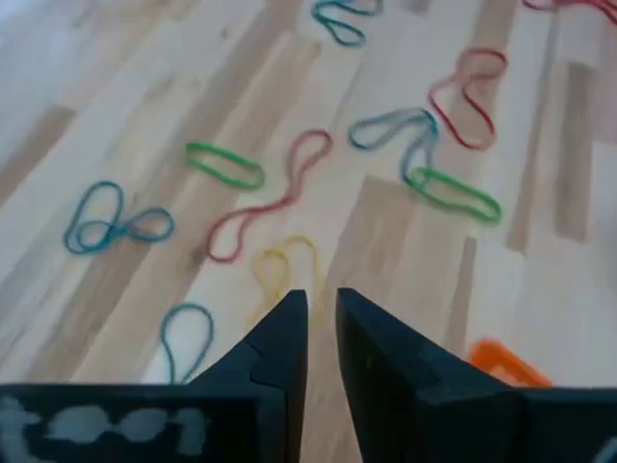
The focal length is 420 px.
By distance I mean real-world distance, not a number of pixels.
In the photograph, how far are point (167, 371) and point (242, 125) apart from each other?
21.6 centimetres

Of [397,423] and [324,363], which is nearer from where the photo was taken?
[397,423]

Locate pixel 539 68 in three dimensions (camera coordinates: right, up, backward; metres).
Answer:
(0.228, 0.161, -0.423)

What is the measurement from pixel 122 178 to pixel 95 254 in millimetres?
70

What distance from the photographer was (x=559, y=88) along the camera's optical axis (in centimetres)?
41.1

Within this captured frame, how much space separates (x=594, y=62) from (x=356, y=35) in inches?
9.45

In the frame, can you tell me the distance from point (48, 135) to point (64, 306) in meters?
0.166

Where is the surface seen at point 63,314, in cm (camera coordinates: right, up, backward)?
(-17.2, -5.8, -28.2)

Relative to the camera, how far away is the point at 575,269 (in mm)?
319

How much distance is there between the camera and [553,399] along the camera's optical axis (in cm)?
3.7

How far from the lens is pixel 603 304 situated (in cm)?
30.6

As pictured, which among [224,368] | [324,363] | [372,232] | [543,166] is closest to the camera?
[224,368]

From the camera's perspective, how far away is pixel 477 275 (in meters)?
0.312

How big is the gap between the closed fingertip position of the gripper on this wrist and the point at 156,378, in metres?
0.202

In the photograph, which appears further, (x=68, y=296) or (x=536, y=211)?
(x=536, y=211)

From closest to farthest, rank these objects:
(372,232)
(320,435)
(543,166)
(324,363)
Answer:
(320,435)
(324,363)
(372,232)
(543,166)

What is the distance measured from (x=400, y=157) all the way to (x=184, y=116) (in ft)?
0.643

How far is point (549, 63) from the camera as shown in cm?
42.8

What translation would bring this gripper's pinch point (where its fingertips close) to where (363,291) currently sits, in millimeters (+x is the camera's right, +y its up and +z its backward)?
(34, -23, -192)

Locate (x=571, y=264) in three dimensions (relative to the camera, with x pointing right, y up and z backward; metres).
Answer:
(0.197, -0.025, -0.320)

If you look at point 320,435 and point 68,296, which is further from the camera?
point 68,296

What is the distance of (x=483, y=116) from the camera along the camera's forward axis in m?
0.389

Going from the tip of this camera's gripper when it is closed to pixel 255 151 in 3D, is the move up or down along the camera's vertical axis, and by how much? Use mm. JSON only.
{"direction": "up", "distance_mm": 89}

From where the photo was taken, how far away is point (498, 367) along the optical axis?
0.278 metres

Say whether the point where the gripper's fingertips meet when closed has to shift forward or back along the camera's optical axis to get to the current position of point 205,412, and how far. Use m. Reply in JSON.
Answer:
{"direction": "back", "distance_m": 0.075}

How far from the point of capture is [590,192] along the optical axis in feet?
1.159

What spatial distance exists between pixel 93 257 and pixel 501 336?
0.982ft
